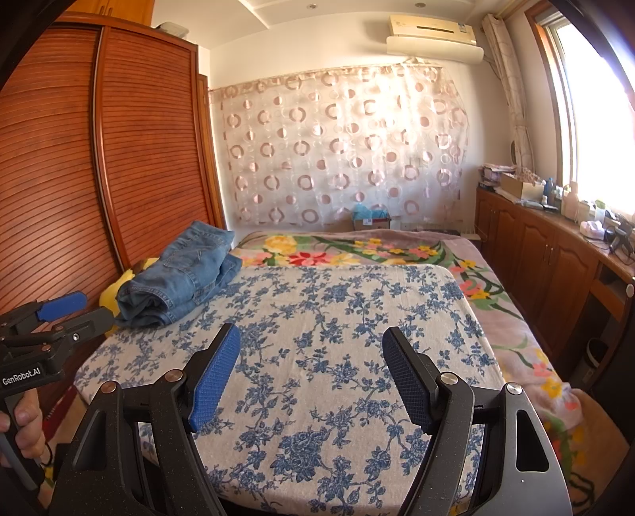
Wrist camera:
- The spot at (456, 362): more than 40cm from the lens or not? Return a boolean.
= false
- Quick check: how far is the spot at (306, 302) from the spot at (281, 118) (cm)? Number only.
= 203.0
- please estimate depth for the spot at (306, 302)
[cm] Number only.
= 44.6
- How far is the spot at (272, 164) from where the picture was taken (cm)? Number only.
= 212.4
